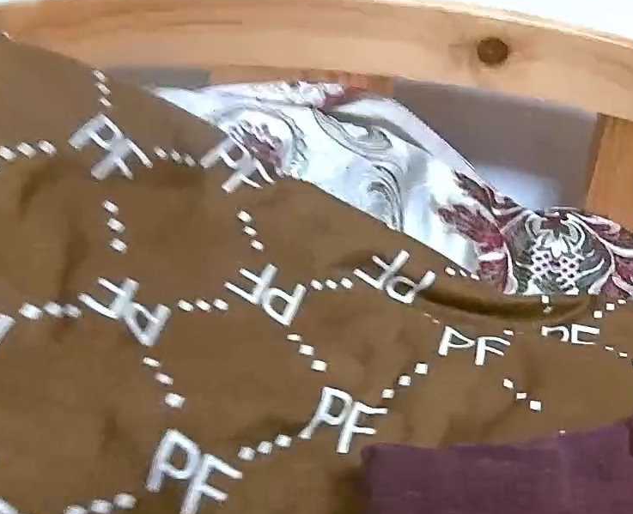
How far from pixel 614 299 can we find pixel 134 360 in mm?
252

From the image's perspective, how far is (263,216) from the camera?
1.020 feet

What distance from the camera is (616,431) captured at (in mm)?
226

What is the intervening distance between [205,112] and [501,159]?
0.20m

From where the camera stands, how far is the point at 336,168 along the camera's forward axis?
35.2cm

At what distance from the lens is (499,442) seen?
0.786ft

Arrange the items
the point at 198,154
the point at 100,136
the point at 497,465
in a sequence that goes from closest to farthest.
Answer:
1. the point at 497,465
2. the point at 100,136
3. the point at 198,154

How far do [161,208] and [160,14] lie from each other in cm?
17.7

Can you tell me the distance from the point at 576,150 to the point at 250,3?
0.23 meters

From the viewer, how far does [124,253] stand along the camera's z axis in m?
0.25

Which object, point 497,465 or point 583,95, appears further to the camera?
point 583,95

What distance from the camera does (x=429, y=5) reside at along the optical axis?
1.223 feet

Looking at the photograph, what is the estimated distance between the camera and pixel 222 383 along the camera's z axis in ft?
0.79

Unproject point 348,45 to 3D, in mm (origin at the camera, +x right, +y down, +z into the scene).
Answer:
(18, -134, 385)

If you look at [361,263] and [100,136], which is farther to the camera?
[361,263]

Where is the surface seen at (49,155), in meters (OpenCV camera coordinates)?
(-0.107, -0.045, 0.243)

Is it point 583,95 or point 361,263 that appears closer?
point 361,263

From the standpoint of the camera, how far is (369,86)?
0.40m

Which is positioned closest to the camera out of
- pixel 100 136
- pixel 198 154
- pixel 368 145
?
pixel 100 136

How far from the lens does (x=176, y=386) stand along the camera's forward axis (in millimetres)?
227

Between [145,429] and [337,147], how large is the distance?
0.20m

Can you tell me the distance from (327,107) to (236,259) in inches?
5.39

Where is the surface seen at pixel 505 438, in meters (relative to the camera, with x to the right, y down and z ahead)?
(0.076, 0.071, 0.240)
